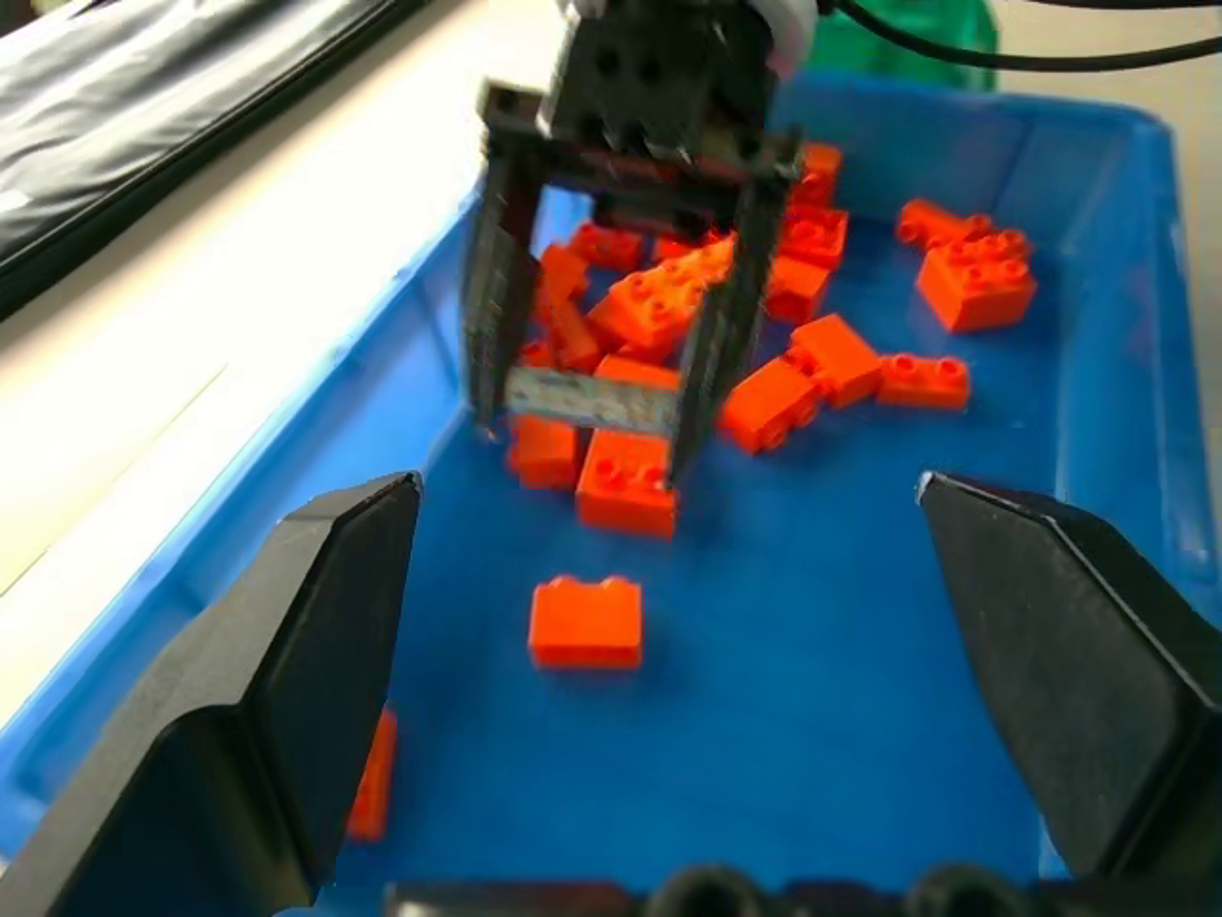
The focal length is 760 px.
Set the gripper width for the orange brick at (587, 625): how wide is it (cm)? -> 3.0cm
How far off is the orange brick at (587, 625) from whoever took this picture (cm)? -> 20.3cm
